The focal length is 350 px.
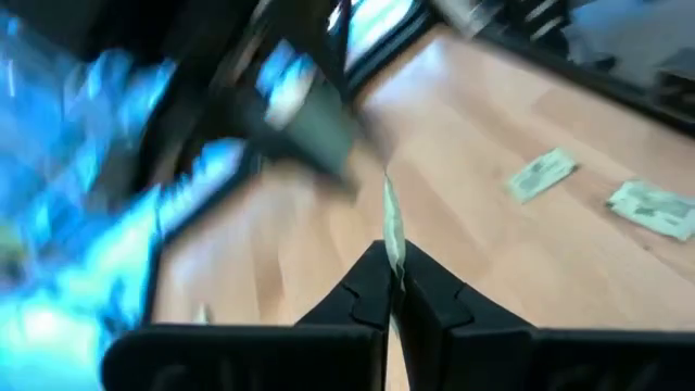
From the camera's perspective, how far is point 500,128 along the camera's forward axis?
0.417 m

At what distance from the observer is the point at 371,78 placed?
0.665 meters

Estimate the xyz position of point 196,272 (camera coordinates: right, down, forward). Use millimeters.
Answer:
(-296, 139, 669)

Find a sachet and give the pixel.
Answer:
(392, 230)

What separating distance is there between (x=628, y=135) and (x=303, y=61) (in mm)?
327

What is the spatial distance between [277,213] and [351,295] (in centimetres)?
55.1

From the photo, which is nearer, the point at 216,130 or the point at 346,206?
the point at 216,130

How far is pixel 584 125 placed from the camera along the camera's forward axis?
35.3 centimetres

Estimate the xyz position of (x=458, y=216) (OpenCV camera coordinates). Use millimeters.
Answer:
(118, 19, 383)

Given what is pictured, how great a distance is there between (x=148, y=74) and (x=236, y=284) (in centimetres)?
47.3

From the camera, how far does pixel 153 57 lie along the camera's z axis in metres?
0.141

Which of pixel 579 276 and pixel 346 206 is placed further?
pixel 346 206

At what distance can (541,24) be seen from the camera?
52.3cm

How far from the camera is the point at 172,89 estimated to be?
14.5 centimetres

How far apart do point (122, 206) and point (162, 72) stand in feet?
0.214

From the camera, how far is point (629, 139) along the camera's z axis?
0.318 metres

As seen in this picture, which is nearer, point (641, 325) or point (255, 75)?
point (255, 75)

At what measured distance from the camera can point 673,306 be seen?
23.8 cm
